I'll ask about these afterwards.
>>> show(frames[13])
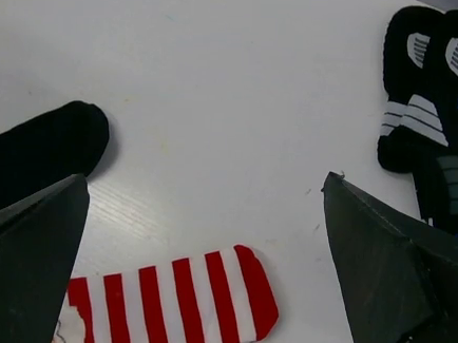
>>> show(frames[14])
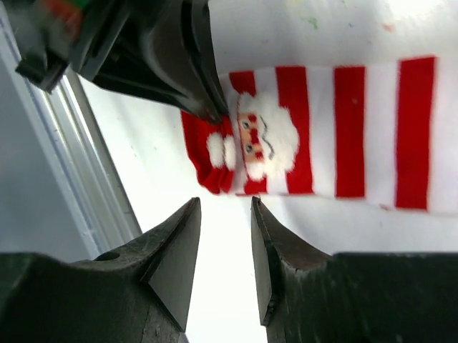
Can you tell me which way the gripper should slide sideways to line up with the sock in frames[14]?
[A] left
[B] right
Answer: [B]
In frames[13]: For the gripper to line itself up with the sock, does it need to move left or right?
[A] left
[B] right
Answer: [A]
